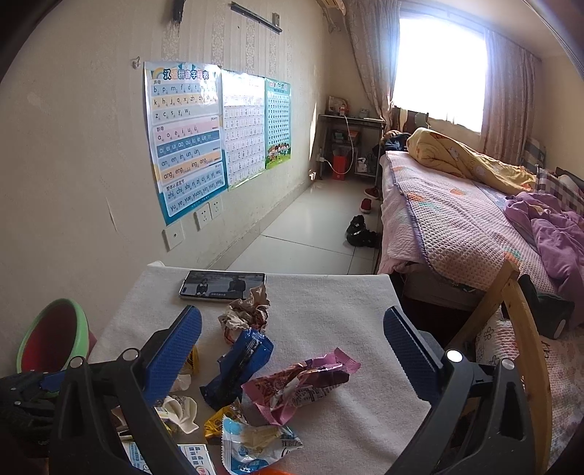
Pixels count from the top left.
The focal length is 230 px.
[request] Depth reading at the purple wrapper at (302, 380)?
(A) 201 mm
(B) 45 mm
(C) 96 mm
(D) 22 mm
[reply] (A) 201 mm
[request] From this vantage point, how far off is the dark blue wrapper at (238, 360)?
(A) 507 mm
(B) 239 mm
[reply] (B) 239 mm
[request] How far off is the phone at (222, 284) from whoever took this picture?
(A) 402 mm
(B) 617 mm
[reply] (A) 402 mm
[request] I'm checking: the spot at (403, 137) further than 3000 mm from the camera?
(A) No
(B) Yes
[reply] (A) No
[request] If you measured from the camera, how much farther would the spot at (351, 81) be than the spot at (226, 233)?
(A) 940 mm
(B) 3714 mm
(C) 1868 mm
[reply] (A) 940 mm
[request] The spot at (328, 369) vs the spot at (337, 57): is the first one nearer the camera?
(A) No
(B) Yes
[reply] (B) Yes
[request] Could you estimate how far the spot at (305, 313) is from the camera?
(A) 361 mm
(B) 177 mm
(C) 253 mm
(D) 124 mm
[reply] (A) 361 mm
